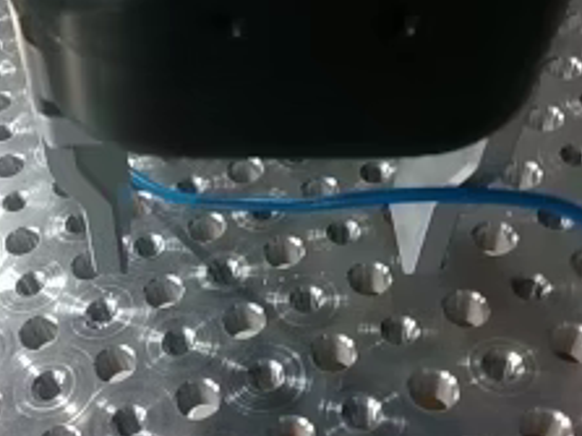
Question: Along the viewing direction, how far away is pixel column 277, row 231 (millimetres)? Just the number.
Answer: 183

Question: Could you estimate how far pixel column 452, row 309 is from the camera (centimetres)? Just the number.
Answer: 17

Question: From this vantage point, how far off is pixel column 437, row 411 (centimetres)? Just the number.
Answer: 15

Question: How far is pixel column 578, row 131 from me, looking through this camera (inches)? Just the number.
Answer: 8

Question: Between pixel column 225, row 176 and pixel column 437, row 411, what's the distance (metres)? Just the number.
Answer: 0.08

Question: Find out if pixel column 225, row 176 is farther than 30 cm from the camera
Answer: No

